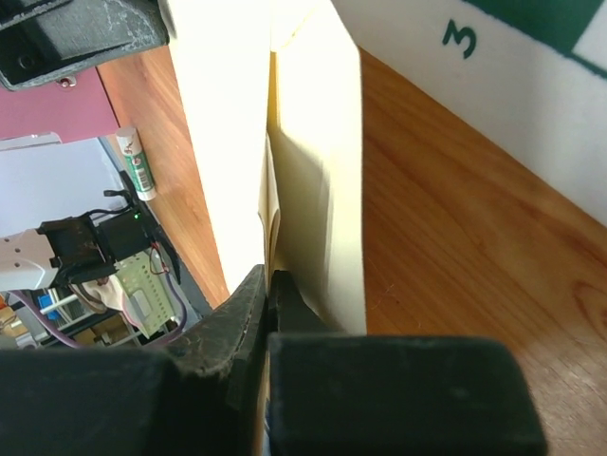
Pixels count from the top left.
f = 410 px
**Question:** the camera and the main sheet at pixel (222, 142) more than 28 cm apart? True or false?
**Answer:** false

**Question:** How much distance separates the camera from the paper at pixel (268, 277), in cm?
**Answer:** 12.8 cm

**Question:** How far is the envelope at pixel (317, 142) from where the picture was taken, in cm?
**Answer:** 11.1 cm

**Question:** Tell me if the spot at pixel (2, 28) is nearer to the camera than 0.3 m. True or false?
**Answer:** true

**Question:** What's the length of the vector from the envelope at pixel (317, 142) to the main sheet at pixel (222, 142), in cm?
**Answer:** 8.6 cm

